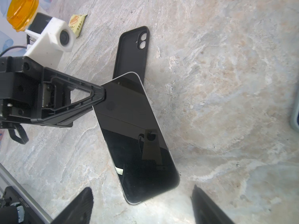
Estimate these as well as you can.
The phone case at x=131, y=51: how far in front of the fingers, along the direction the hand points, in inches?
10.2 inches

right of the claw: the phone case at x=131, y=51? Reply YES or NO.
NO

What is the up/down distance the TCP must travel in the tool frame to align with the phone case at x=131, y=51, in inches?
3.1 inches up

